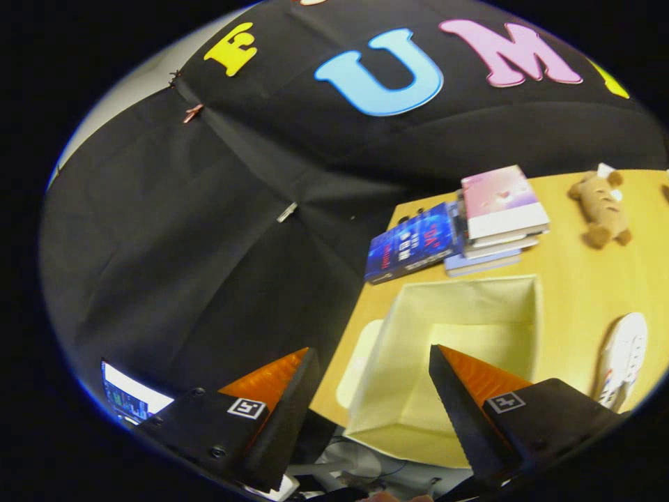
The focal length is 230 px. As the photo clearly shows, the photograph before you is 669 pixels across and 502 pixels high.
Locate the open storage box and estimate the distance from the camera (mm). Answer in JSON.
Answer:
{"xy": [403, 328], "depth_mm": 309}

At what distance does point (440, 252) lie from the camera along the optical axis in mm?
456

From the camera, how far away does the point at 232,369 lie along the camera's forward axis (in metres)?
0.701

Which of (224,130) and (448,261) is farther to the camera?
(224,130)

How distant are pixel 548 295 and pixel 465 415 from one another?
384 mm

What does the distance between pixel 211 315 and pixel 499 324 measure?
0.855 m

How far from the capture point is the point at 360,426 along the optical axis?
214 mm

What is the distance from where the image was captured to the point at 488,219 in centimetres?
37.1

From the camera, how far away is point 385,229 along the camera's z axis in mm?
1008

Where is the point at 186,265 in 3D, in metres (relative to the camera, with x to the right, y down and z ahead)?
(-0.540, 0.050, 0.699)

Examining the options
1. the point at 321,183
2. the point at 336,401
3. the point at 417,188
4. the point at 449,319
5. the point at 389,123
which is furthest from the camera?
the point at 321,183

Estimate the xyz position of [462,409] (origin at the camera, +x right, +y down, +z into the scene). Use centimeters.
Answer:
(5.3, 8.2, 6.5)

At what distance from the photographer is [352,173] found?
81.4cm

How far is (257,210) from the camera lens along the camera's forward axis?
0.899m

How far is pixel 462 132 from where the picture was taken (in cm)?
49.5

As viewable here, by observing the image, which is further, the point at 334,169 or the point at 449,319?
the point at 334,169

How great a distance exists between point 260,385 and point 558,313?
17.16 inches

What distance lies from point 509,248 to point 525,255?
57mm

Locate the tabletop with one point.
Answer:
(577, 278)
